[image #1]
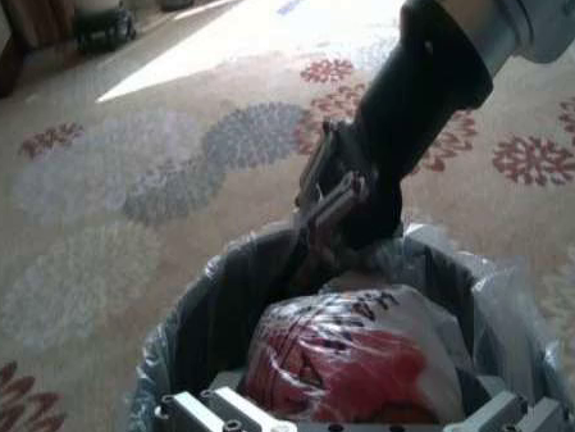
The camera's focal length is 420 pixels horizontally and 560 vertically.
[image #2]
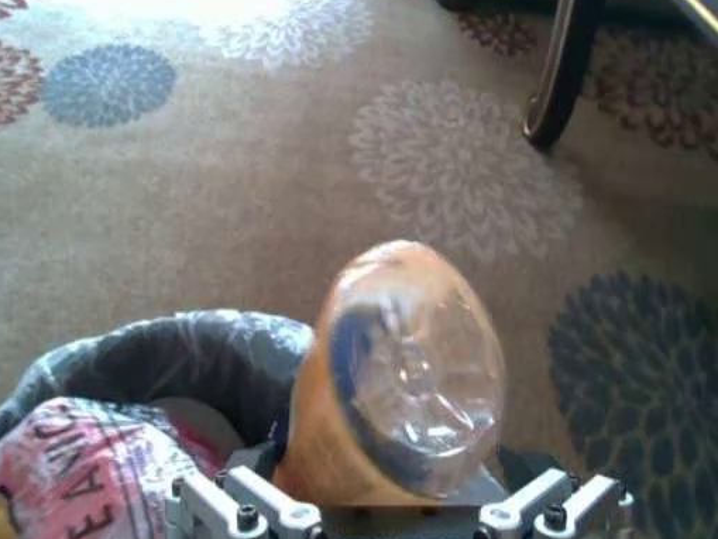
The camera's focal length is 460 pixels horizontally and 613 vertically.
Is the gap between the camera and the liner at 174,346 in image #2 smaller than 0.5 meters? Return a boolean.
true

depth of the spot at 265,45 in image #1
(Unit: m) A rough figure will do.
approximately 2.0 meters

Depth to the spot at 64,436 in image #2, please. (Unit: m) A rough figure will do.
approximately 0.2 meters

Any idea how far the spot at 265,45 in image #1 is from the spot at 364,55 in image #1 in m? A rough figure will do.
approximately 0.5 meters

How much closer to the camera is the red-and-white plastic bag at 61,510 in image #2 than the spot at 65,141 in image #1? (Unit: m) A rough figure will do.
1.4 meters

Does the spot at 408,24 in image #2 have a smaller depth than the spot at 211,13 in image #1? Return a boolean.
true

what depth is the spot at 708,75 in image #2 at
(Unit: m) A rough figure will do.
approximately 1.2 meters

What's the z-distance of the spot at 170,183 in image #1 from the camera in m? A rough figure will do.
approximately 1.2 meters

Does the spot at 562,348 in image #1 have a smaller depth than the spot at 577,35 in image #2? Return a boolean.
true

